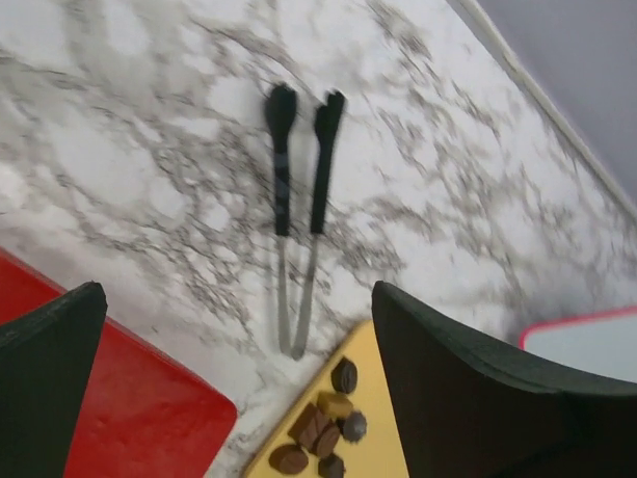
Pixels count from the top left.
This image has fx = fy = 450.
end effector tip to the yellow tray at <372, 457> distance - 39.5 centimetres
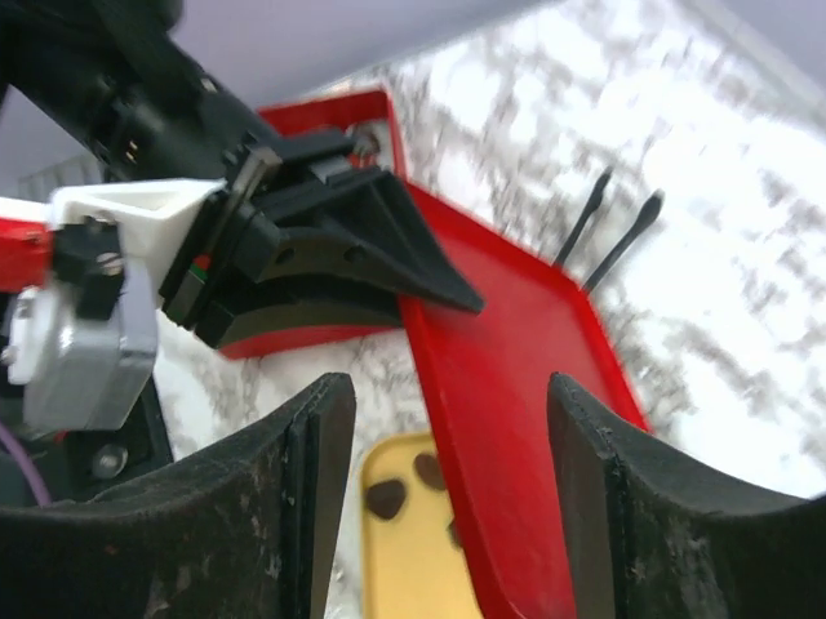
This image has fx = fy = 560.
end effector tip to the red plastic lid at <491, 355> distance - 12.2 centimetres
